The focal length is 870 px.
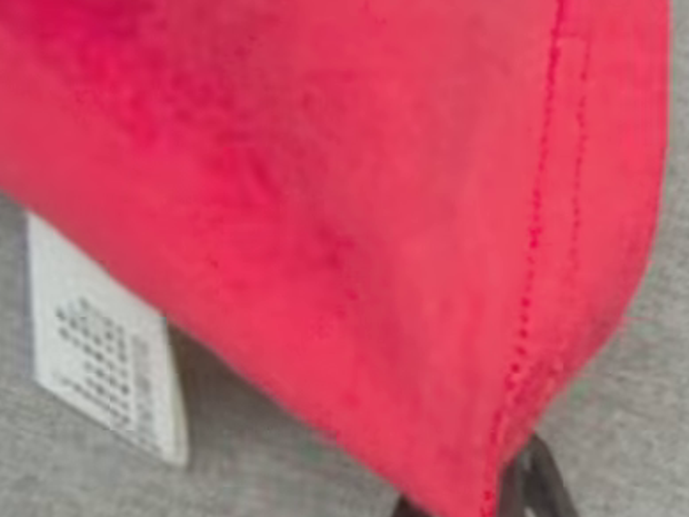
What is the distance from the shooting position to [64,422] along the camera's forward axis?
0.434 feet

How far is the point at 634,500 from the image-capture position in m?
0.119

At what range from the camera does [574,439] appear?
0.405 ft

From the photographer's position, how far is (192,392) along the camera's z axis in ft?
0.435

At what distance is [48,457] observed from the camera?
130mm

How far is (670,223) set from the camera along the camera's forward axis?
13.8 centimetres
